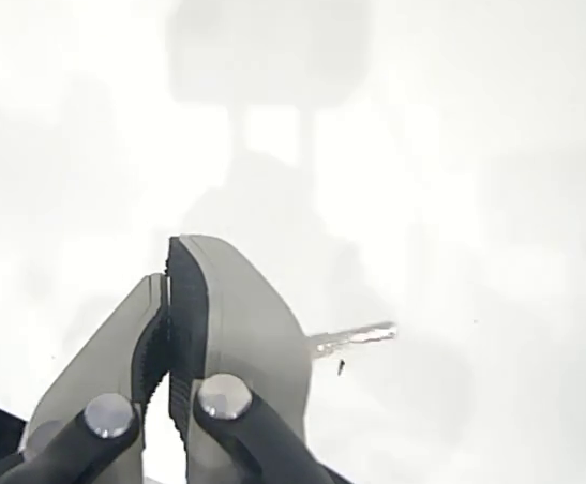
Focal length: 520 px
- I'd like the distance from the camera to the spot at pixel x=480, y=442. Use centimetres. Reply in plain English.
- The spot at pixel x=480, y=442 is at a depth of 24.2 cm.
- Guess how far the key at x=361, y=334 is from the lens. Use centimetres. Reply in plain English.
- The z-distance from the camera to the key at x=361, y=334 is 22.6 cm.
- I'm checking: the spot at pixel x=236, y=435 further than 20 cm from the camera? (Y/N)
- N
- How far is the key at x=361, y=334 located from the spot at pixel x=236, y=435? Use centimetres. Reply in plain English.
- As the crow flies, the key at x=361, y=334 to the spot at pixel x=236, y=435 is 15.3 cm.
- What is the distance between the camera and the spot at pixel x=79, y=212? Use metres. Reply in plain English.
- Seen from the camera, the spot at pixel x=79, y=212 lies at a depth of 0.208 m.
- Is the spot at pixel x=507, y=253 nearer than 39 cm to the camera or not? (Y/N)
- Y
